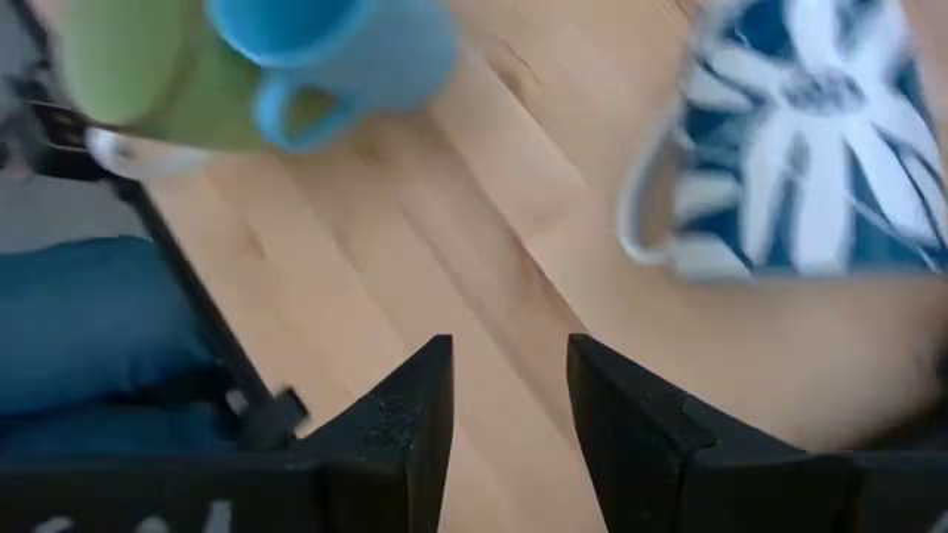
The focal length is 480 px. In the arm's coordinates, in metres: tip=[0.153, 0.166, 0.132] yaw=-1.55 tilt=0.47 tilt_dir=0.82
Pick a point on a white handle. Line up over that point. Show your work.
White handle: pixel (110, 147)
Spot straight below the gripper: (589, 295)
Gap right in the picture ~ -0.333 m
Gap up in the picture ~ 0.097 m
Picture right, in the arm's axes = (cos(yaw), sin(yaw)) = (cos(-1.55), sin(-1.55)) = (0.021, -1.000)
Picture up, in the arm's axes = (-sin(yaw), cos(yaw)) = (1.000, 0.021)
Move = gap right * picture right + gap up * picture up = -0.333 * (0.021, -1.000) + 0.097 * (1.000, 0.021) = (0.090, 0.335) m
Goal = tip + move = (0.153, 0.166) + (0.090, 0.335) = (0.243, 0.501) m
Length of the move = sqrt(0.090**2 + 0.335**2) = 0.347 m
Lined up before moving (within 0.02 m)? 0.347 >= 0.02, so no
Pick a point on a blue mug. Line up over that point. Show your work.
Blue mug: pixel (797, 126)
Spot straight below the gripper: (589, 295)
Gap right in the picture ~ 0.071 m
Gap up in the picture ~ 0.063 m
Picture right, in the arm's axes = (cos(yaw), sin(yaw)) = (cos(-1.55), sin(-1.55)) = (0.021, -1.000)
Picture up, in the arm's axes = (-sin(yaw), cos(yaw)) = (1.000, 0.021)
Move = gap right * picture right + gap up * picture up = 0.071 * (0.021, -1.000) + 0.063 * (1.000, 0.021) = (0.064, -0.070) m
Goal = tip + move = (0.153, 0.166) + (0.064, -0.070) = (0.217, 0.096) m
Length of the move = sqrt(0.064**2 + (-0.070)**2) = 0.095 m
Lined up before moving (within 0.02 m)? 0.095 >= 0.02, so no
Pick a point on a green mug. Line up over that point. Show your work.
Green mug: pixel (159, 83)
Spot straight below the gripper: (589, 295)
Gap right in the picture ~ -0.174 m
Gap up in the picture ~ 0.097 m
Picture right, in the arm's axes = (cos(yaw), sin(yaw)) = (cos(-1.55), sin(-1.55)) = (0.021, -1.000)
Picture up, in the arm's axes = (-sin(yaw), cos(yaw)) = (1.000, 0.021)
Move = gap right * picture right + gap up * picture up = -0.174 * (0.021, -1.000) + 0.097 * (1.000, 0.021) = (0.093, 0.176) m
Goal = tip + move = (0.153, 0.166) + (0.093, 0.176) = (0.246, 0.342) m
Length of the move = sqrt(0.093**2 + 0.176**2) = 0.199 m
Lined up before moving (within 0.02 m)? 0.199 >= 0.02, so no
